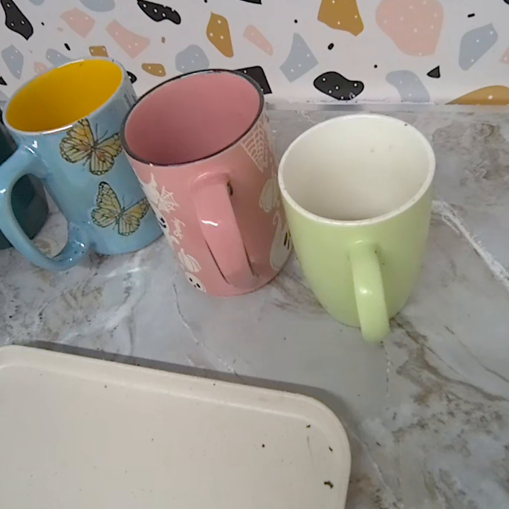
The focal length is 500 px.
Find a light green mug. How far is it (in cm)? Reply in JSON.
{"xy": [360, 166], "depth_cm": 30.0}
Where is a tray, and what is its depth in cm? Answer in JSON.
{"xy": [57, 445], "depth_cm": 30.5}
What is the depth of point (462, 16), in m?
0.423
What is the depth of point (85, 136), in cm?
31.9
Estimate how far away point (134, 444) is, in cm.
29.7
